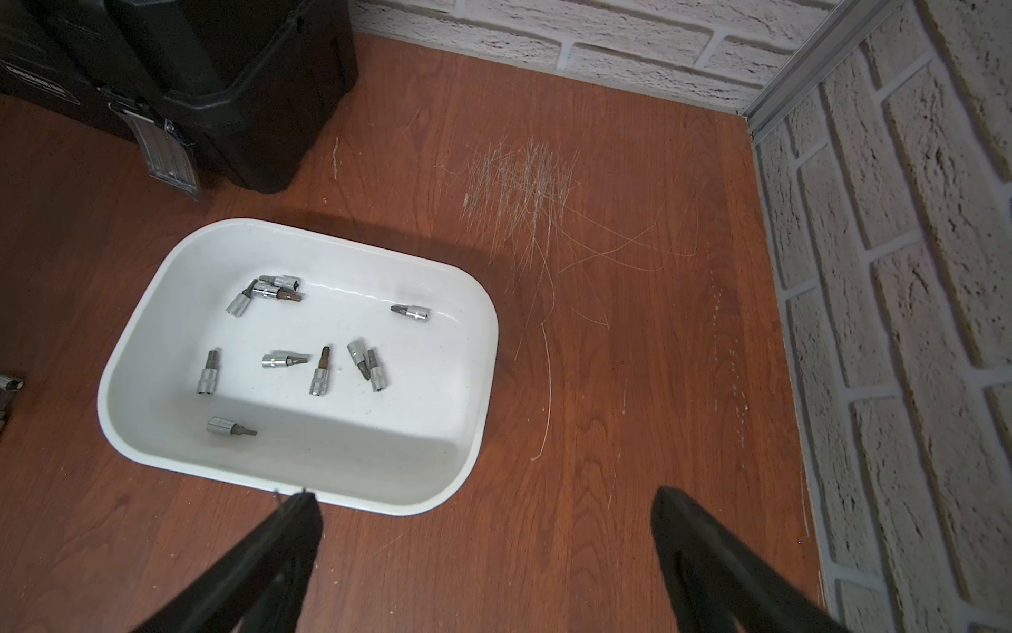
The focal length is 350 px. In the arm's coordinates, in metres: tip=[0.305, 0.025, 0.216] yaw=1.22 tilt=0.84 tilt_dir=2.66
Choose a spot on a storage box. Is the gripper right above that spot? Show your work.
Storage box: at (491, 338)
Where the gripper would land: (458, 480)
Error right in the picture: about 0.021 m
Error up in the picture: about 0.090 m
Picture right, in the arm's axes = (cos(yaw), sin(yaw)) = (cos(1.22), sin(1.22)) = (0.344, 0.939)
Picture up, in the arm's axes = (-sin(yaw), cos(yaw)) = (-0.939, 0.344)
Move = error right * picture right + error up * picture up = 0.021 * (0.344, 0.939) + 0.090 * (-0.939, 0.344) = (-0.077, 0.051) m
Goal = tip + move = (0.305, 0.025) + (-0.077, 0.051) = (0.228, 0.076) m
Distance to move = sqrt((-0.077)^2 + 0.051^2) = 0.092 m
Lined up (within 0.02 m)? 0.092 >= 0.02, so no
